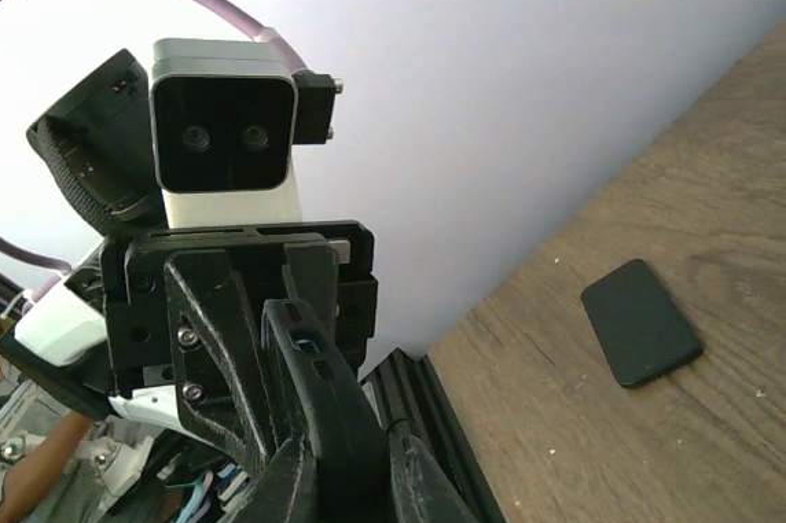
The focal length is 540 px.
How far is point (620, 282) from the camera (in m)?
0.53
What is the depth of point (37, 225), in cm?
69.6
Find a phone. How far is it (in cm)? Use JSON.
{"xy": [646, 338], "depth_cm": 46.3}
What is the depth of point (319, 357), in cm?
10.9
